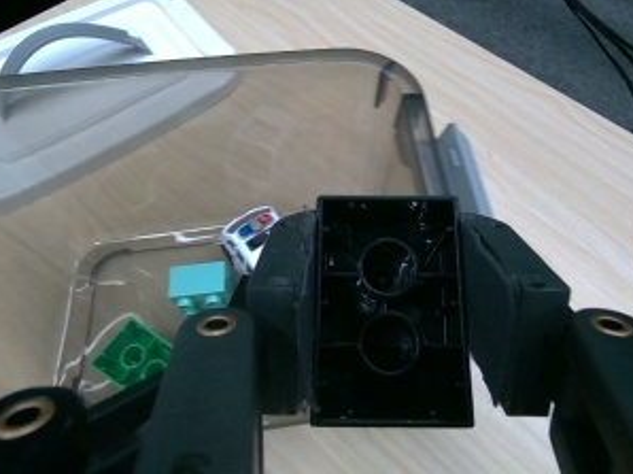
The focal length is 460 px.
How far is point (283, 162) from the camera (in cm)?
28.9
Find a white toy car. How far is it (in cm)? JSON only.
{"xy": [247, 232], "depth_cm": 26.7}
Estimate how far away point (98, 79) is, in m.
0.215
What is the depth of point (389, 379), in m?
0.092
